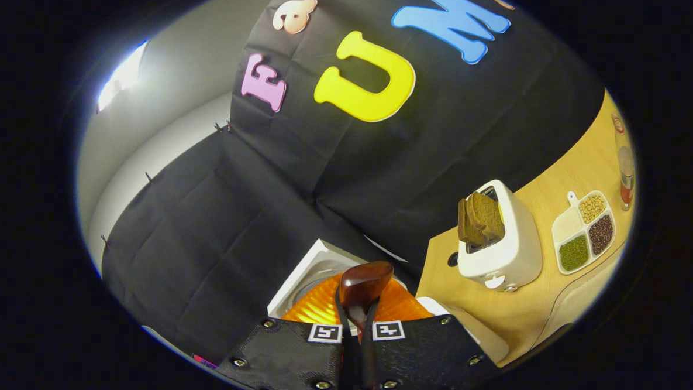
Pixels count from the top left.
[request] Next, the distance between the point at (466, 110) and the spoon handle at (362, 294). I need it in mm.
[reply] Around 580 millimeters
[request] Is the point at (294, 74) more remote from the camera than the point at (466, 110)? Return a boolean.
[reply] True
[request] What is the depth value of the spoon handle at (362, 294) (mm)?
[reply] Around 89 millimeters
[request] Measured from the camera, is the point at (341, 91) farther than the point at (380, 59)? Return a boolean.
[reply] True
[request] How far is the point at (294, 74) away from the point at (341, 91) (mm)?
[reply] Around 233 millimeters
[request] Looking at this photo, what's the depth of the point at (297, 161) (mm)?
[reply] Around 820 millimeters
